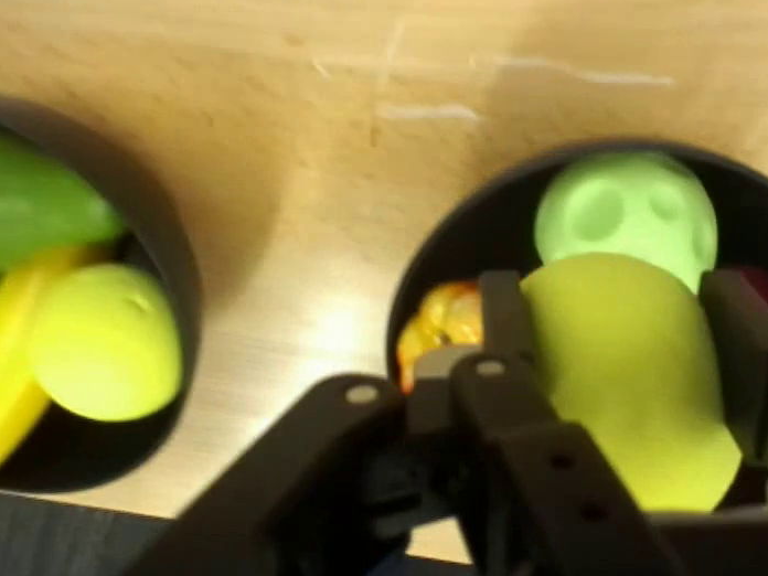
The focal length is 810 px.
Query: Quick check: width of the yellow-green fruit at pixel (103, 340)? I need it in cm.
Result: Approximately 5.3 cm
